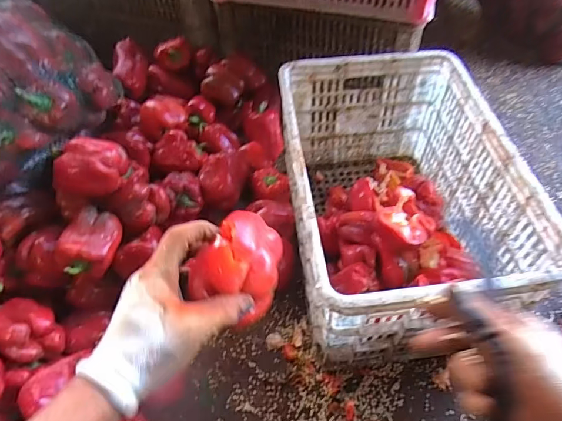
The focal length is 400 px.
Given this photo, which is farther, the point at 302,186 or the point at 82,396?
the point at 302,186

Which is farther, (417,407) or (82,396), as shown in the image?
(417,407)

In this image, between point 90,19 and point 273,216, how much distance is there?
842mm

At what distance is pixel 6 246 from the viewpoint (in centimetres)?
71.3

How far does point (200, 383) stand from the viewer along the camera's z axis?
2.243ft

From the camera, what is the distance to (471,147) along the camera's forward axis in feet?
2.281

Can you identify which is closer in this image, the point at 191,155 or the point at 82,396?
the point at 82,396

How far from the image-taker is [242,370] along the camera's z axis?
0.694m

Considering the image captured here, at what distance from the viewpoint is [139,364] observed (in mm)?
304

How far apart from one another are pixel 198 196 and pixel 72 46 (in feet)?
1.318

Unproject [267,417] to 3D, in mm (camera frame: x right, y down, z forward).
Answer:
(-21, 336, 647)

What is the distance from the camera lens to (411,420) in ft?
2.084

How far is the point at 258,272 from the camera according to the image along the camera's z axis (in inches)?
14.84

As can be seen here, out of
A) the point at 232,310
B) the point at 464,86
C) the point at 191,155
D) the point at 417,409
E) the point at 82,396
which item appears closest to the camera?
the point at 82,396

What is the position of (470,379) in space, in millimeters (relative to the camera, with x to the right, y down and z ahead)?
(315, 280, 639)

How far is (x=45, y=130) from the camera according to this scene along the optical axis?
2.481 ft

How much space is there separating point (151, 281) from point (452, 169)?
64.7 centimetres

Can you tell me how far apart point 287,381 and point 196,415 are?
15.5 cm

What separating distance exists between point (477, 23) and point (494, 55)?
15.3cm

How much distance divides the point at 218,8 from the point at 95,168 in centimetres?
53.6

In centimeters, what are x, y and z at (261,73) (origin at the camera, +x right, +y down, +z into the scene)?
(-4.7, -34.7, 101.5)

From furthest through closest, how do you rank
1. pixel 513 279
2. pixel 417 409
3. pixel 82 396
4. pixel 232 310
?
pixel 417 409 > pixel 513 279 > pixel 232 310 > pixel 82 396

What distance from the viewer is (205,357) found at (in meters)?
0.706
